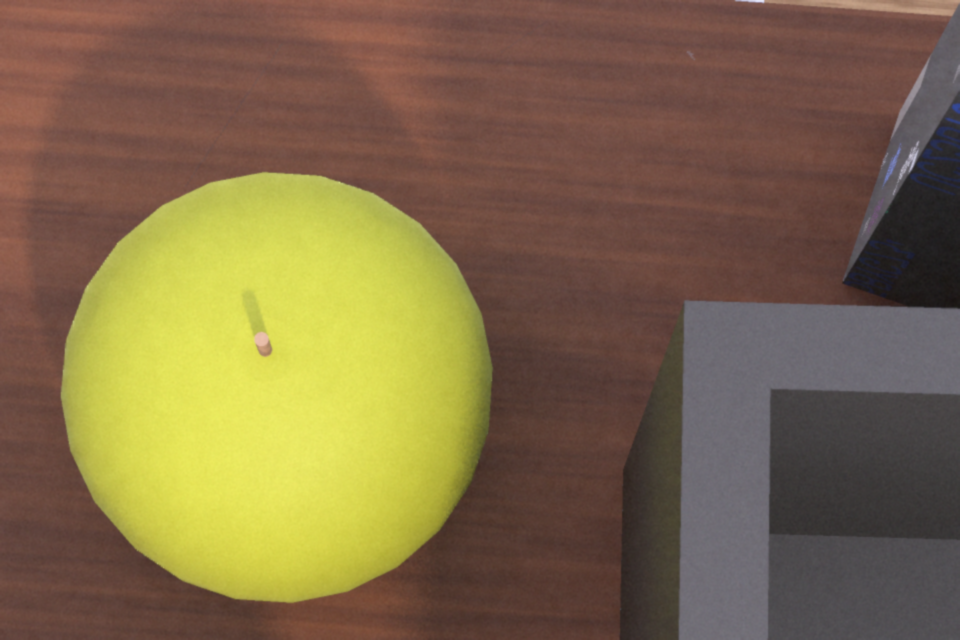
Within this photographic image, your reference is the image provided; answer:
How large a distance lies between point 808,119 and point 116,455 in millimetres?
168

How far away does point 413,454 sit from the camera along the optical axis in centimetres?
53.0

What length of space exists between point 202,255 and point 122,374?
1.02 inches

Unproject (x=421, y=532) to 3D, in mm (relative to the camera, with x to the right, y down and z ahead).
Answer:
(-11, 40, 546)

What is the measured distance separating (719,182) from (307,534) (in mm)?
130

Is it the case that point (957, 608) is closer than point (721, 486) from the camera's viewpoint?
No

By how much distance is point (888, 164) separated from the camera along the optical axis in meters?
0.58

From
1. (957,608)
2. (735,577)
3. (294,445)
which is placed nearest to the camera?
(735,577)

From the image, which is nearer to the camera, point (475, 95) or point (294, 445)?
point (294, 445)

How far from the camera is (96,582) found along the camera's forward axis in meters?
0.59

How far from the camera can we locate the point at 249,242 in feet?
1.74

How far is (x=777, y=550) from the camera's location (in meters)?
0.59

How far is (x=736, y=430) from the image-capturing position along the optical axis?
42.3 cm

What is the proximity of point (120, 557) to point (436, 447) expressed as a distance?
89mm

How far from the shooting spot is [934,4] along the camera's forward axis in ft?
4.23

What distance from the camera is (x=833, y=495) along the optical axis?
53.1cm

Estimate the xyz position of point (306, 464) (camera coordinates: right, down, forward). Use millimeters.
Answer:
(-31, 26, 522)

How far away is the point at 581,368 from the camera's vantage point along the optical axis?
0.60 meters

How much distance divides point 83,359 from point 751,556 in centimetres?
16.5

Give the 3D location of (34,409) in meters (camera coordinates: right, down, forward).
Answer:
(-0.090, 0.018, 0.595)

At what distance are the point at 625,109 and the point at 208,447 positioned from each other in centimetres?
13.4

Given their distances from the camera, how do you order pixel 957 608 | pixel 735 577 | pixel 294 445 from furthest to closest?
pixel 957 608, pixel 294 445, pixel 735 577
